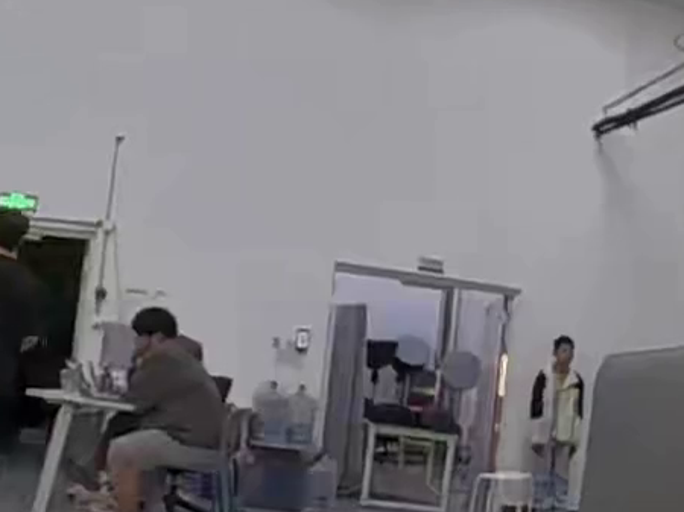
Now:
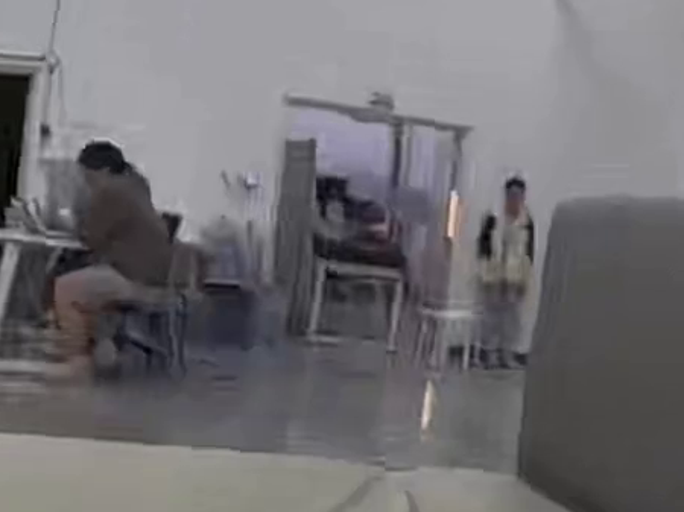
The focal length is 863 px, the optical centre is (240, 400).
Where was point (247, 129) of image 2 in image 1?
[297, 294]
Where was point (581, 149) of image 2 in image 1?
[627, 306]
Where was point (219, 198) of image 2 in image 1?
[270, 362]
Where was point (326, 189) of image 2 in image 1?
[376, 353]
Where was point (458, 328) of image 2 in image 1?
[509, 489]
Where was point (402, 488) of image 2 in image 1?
out of view
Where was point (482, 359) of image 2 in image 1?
out of view
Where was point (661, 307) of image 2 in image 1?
out of view
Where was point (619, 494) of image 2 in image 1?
out of view
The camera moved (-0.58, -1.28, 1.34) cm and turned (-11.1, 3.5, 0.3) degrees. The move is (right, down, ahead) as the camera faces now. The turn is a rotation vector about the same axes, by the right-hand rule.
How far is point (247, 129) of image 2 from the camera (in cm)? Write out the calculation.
In image 1: (297, 294)
Lens distortion: too large to triangulate
Estimated depth: about 693.0 cm
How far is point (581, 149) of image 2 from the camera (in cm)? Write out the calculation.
In image 1: (627, 306)
Lens distortion: too large to triangulate
Estimated depth: about 735.4 cm
